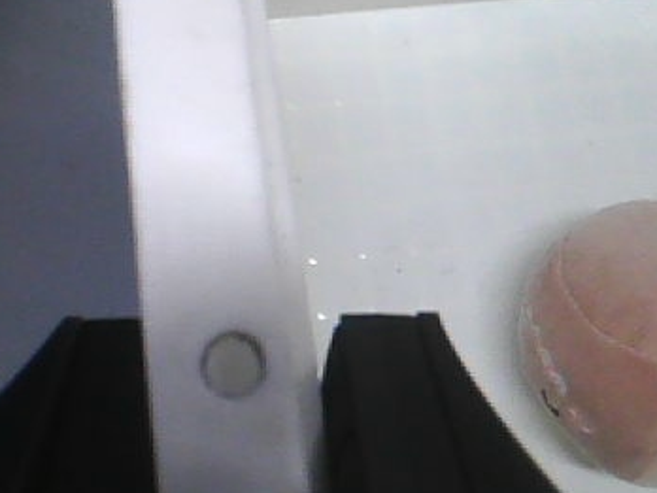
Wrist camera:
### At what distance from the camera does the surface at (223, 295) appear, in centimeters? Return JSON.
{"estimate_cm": 8.3}

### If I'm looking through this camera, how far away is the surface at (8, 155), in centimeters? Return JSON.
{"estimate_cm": 119.5}

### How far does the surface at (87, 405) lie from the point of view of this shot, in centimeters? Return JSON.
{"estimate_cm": 8.9}

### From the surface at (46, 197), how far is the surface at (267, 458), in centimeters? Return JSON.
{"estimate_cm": 117.7}

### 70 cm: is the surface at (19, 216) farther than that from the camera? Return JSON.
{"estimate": true}

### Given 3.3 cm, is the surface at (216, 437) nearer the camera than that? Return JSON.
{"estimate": false}

